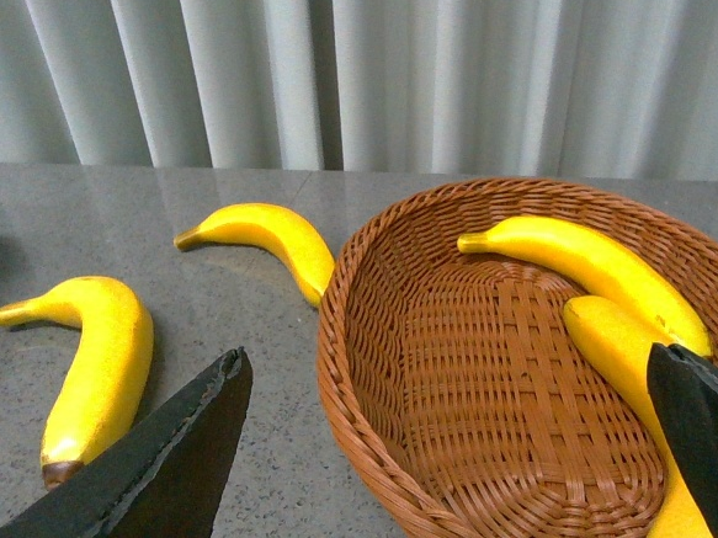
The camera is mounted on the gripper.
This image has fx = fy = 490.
Prompt: How far should the end effector advance along its axis to be level with the basket at <469, 414>?
Response: 11.7 centimetres

Prompt: Distance the end effector must still advance to draw even with the banana at <96, 403>?
Response: 10.1 centimetres

Prompt: Relative to the hand, does the basket at <469, 414> fall on the left or right?
Response: right

